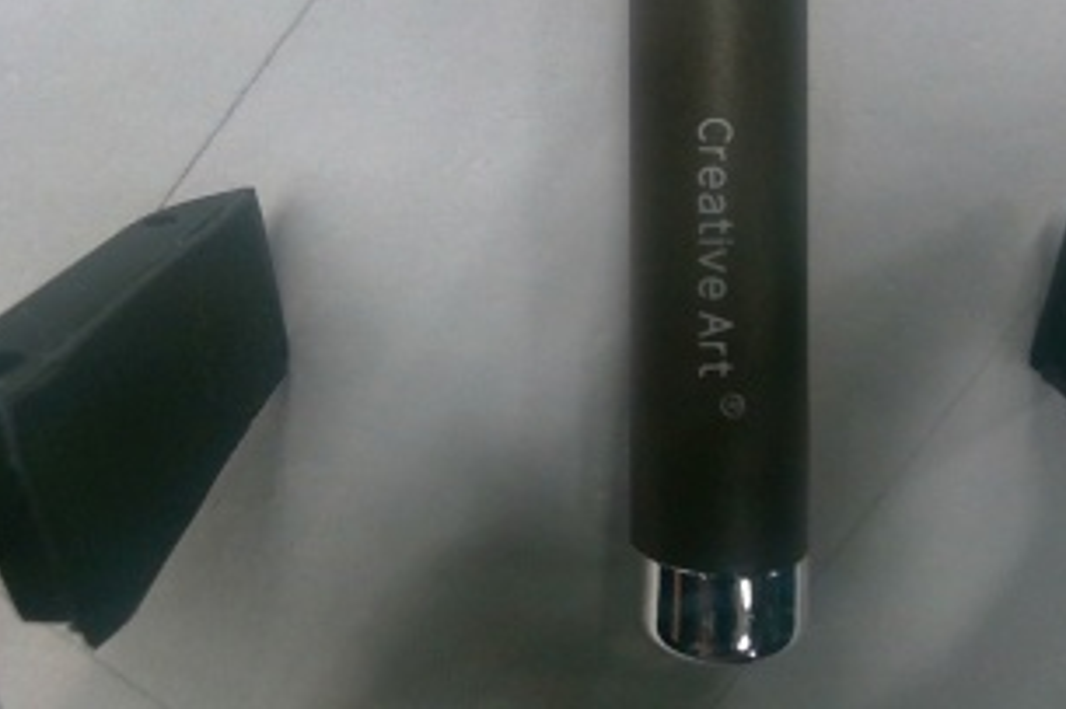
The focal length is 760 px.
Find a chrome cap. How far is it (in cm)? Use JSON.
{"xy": [725, 612], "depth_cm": 7.3}
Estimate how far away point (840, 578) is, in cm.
9.7
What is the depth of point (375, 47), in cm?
9.2
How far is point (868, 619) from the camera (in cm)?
9.8
